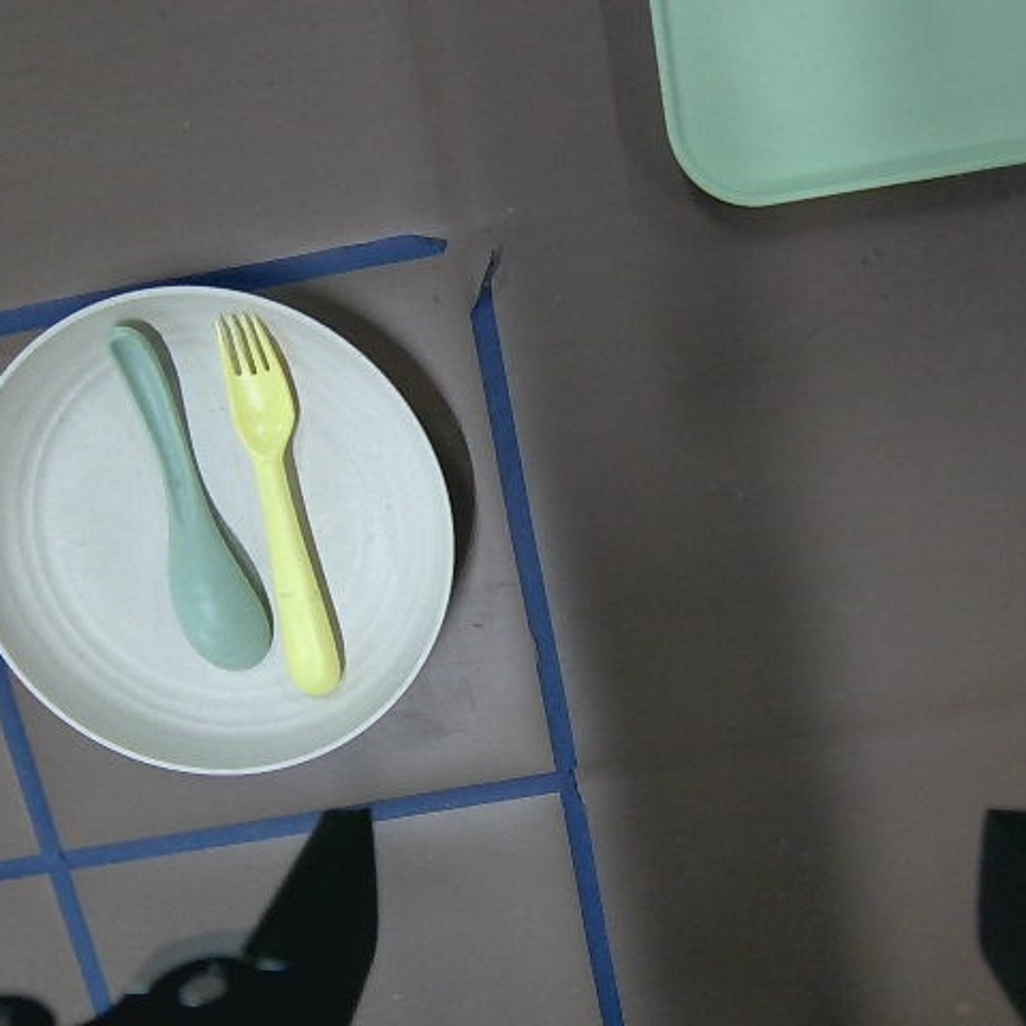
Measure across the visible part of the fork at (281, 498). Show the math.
Actual size ~ 16.4 cm
Edge pixels: (245, 313), (321, 695)
Apparent size = sqrt((321 - 245)**2 + (695 - 313)**2) = 389 px
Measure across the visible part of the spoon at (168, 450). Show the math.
Actual size ~ 15.4 cm
Edge pixels: (127, 325), (242, 670)
Apparent size = sqrt((242 - 127)**2 + (670 - 325)**2) = 364 px
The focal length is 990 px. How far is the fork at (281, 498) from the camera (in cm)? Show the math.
Distance = focal length * actual size / apparent size = 990 * 16.4 / 389 = 41.7 cm
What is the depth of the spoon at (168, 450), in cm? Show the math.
Distance = focal length * actual size / apparent size = 990 * 15.4 / 364 = 41.9 cm
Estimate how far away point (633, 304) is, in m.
0.41
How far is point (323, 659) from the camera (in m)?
0.43
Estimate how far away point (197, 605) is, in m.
0.42
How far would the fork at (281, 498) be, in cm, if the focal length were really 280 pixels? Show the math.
Distance = focal length * actual size / apparent size = 280 * 16.4 / 389 = 11.8 cm
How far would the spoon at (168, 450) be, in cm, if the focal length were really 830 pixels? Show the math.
Distance = focal length * actual size / apparent size = 830 * 15.4 / 364 = 35.1 cm
